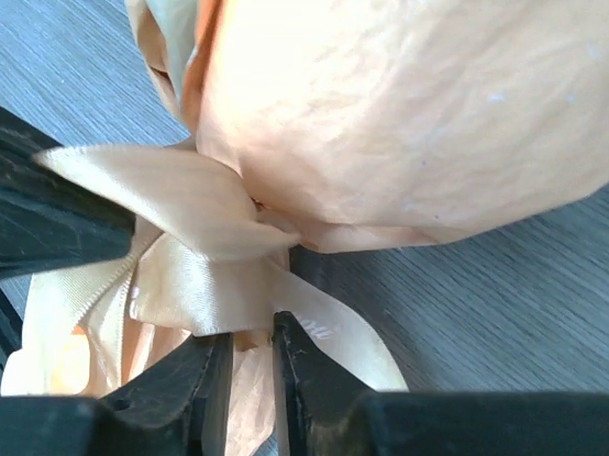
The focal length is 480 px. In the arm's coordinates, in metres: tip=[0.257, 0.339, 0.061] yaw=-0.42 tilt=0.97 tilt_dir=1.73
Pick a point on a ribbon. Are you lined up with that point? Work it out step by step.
Ribbon: pixel (205, 280)
Spot straight below the gripper: (327, 298)
Gap right in the image: about 0.013 m, ignoring height (the point only appears left of the landing spot because of the viewpoint)
Gap up in the image: about 0.018 m
Image right, in the arm's axes = (cos(yaw), sin(yaw)) = (cos(-0.42), sin(-0.42)) = (0.913, -0.408)
Image up, in the arm's axes = (-sin(yaw), cos(yaw)) = (0.408, 0.913)
Move = gap right * image right + gap up * image up = 0.013 * (0.913, -0.408) + 0.018 * (0.408, 0.913) = (0.019, 0.011) m
New position = tip + move = (0.257, 0.339) + (0.019, 0.011) = (0.276, 0.350) m
Distance to move = sqrt(0.019^2 + 0.011^2) = 0.022 m
Lined up (within 0.02 m)? 0.022 >= 0.02, so no
